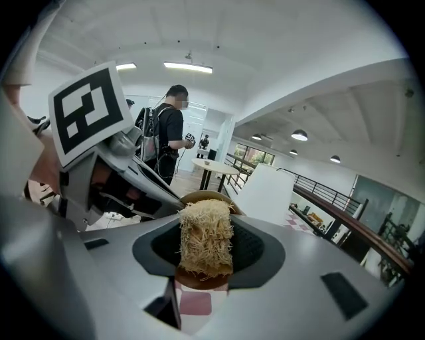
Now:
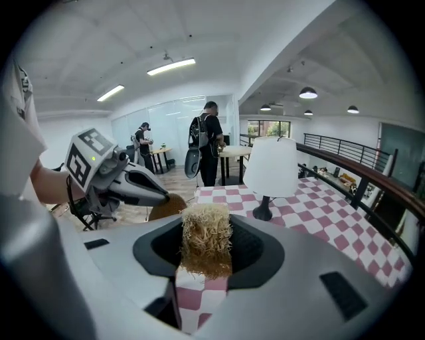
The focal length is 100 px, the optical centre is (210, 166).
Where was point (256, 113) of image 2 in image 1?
[247, 139]
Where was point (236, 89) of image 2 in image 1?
[237, 112]
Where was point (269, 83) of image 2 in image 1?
[268, 116]
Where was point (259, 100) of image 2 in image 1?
[253, 128]
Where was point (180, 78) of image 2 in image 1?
[191, 82]
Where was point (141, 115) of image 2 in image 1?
[141, 101]
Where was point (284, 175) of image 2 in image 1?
[279, 205]
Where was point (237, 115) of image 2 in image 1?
[230, 135]
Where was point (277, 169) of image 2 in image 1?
[275, 198]
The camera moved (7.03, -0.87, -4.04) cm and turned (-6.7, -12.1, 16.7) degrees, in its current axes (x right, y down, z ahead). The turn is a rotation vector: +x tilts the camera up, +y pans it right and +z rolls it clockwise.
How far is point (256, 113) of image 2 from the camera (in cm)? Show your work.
Same point in image 1: (247, 139)
Lens distortion: too large to triangulate
Depth ≈ 453.3 cm
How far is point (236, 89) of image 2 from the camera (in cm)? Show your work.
Same point in image 1: (237, 112)
Lens distortion: too large to triangulate
Depth ≈ 269.0 cm
